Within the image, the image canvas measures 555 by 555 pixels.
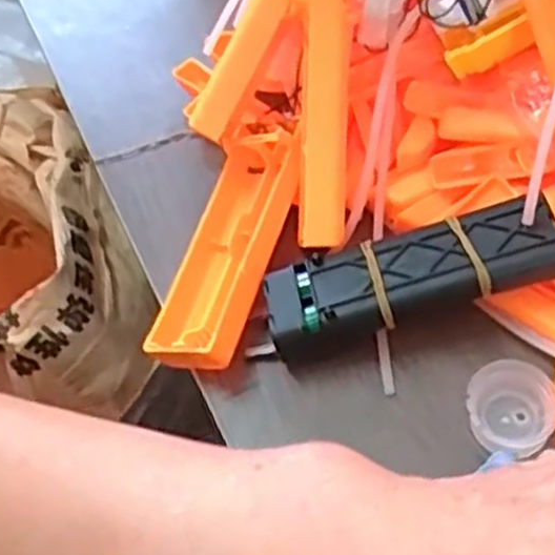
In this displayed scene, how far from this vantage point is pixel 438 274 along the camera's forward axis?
0.292m

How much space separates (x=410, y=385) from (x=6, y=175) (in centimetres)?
50.4

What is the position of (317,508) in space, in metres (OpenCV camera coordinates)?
(0.009, 0.050, 0.189)

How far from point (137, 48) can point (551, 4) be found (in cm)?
23.7

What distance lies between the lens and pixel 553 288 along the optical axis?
30.1cm

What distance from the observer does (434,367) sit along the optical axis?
307 millimetres

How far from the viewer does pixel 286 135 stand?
1.107 feet

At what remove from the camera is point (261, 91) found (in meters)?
0.371

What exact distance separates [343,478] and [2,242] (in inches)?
31.72

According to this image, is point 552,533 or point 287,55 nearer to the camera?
point 552,533

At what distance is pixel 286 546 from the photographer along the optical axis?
0.601ft

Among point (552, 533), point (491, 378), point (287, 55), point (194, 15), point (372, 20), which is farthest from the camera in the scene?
point (194, 15)

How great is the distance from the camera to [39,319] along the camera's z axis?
55.2 centimetres

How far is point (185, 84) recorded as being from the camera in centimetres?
39.8

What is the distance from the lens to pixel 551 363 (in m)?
0.294

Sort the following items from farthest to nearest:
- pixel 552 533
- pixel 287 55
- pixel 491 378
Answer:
pixel 287 55 → pixel 491 378 → pixel 552 533

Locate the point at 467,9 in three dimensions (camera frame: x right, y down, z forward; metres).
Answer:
(0.073, -0.103, 0.308)

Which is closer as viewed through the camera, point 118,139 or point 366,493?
point 366,493

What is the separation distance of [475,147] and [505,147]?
0.012 m

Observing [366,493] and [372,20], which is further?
[372,20]

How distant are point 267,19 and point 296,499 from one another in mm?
206

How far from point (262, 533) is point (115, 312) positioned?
0.408m

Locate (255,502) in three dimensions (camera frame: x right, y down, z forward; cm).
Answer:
(-0.5, 5.0, 19.3)
